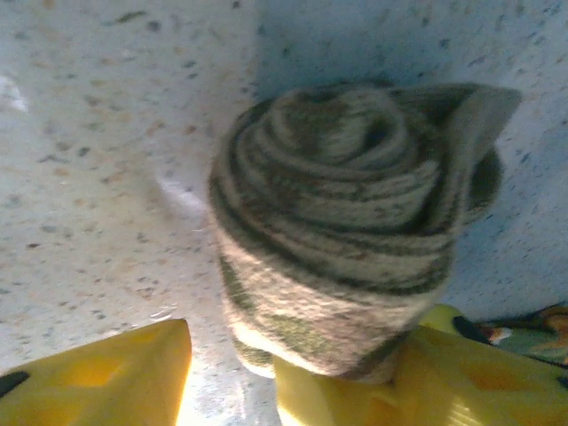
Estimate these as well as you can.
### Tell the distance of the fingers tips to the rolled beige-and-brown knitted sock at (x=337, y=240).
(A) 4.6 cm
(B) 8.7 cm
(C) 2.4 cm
(A) 4.6 cm

